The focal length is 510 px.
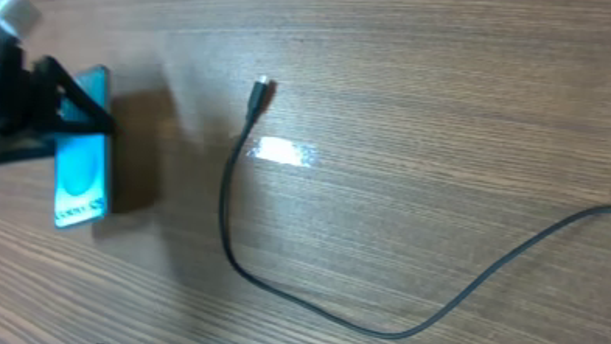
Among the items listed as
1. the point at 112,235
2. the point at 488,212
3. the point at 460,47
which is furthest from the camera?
the point at 112,235

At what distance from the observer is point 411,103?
0.378 meters

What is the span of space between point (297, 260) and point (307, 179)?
2.53 inches

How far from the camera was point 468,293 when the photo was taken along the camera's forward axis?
329 mm

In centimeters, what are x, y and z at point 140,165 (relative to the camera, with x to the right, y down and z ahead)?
(-15.3, -0.5, 48.8)

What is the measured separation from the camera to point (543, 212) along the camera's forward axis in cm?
31.9

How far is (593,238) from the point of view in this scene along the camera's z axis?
30.2cm

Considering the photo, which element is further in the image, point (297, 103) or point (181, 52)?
point (181, 52)

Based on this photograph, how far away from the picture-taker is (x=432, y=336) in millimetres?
335

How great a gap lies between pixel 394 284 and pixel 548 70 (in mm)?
183

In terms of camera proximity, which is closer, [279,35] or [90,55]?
[279,35]

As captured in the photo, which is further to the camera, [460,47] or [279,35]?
[279,35]

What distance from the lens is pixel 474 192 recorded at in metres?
0.342

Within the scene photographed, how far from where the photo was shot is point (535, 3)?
35.1cm

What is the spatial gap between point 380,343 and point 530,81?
21.2 centimetres

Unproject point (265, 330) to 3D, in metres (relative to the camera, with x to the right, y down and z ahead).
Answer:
(-0.031, 0.124, 0.393)

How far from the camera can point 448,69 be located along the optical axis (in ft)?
1.215

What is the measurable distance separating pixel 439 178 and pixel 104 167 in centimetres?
28.9

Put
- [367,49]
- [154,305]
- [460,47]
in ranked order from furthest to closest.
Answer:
1. [154,305]
2. [367,49]
3. [460,47]

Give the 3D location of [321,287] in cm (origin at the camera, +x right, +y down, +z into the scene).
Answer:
(1.3, 8.7, 38.0)

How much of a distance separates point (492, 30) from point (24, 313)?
0.507 meters

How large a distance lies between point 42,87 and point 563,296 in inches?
15.81

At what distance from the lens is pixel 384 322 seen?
1.155 feet
